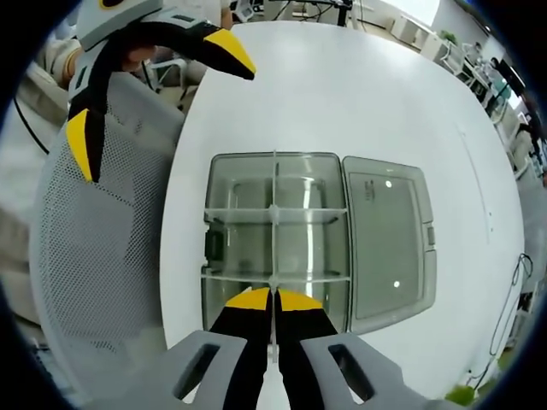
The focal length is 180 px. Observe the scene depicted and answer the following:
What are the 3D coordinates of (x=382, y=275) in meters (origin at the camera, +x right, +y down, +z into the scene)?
(0.101, 0.062, 0.138)

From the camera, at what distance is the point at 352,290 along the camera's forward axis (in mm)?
126

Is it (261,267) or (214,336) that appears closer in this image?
(214,336)

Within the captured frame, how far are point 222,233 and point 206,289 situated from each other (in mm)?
60

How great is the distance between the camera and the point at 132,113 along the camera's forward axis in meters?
0.159

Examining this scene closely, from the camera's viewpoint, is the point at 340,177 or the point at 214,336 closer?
the point at 214,336

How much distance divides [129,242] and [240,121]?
0.213 meters

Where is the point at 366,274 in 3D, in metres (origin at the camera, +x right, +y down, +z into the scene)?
(0.081, 0.058, 0.138)

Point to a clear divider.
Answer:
(273,248)

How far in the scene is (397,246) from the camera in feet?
0.476

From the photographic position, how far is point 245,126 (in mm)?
216

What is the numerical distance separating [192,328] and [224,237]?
0.114 metres

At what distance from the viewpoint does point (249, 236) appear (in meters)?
0.178

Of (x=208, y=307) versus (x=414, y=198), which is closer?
(x=208, y=307)

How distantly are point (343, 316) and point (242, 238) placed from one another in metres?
0.120

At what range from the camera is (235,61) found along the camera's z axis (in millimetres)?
85

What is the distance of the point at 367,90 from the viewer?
0.235 metres

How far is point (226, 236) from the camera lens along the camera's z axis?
179mm
